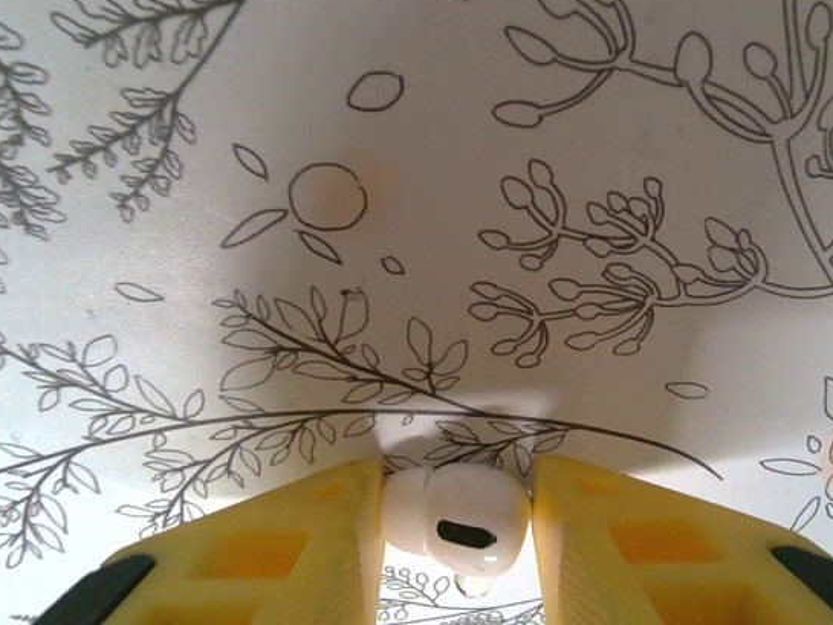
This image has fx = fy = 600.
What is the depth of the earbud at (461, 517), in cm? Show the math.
Real span ≈ 2.2 cm
Edges: (395, 474), (518, 555)
Apparent span = sqrt((518 - 395)^2 + (555 - 474)^2) = 147 px
Distance from the camera = focal length * real span / apparent span = 600 * 2.2 / 147 = 9.0 cm
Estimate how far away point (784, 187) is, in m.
0.073
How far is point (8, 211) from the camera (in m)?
0.069
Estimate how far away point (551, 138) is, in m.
0.068
